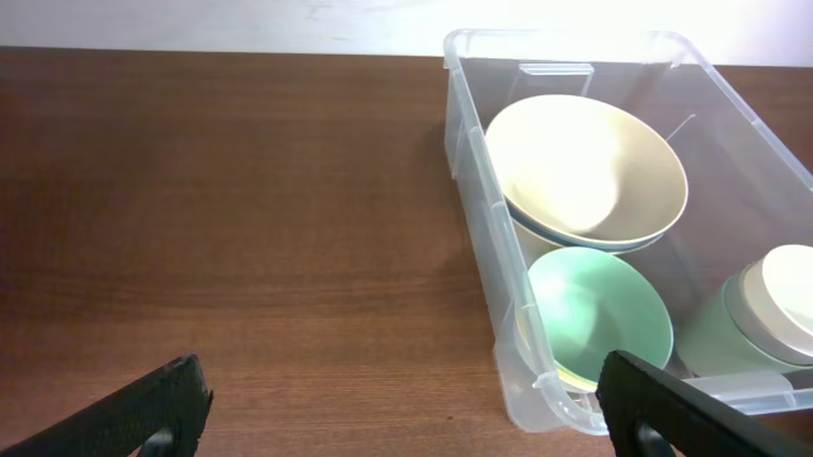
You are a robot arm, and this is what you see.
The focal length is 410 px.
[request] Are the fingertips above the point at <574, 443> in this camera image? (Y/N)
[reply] Y
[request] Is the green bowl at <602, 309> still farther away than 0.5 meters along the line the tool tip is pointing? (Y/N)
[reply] N
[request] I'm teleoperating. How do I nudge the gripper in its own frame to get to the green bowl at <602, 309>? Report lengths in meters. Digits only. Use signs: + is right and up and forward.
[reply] (0.177, -0.155, 0.232)
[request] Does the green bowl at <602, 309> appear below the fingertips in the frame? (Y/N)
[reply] N
